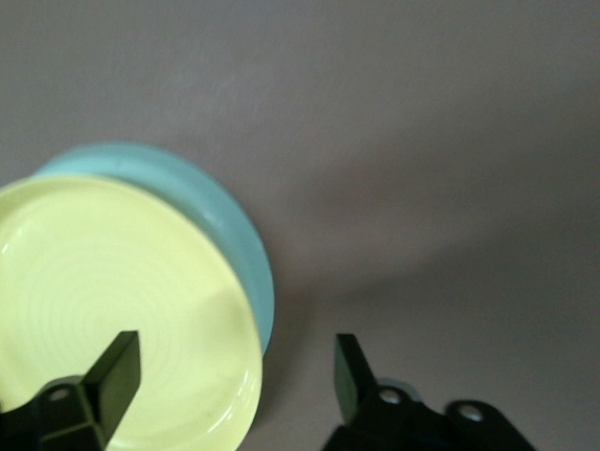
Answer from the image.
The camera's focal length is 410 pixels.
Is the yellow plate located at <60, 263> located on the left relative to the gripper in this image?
Yep.
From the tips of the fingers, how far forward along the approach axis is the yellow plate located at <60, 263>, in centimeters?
7.5 cm.
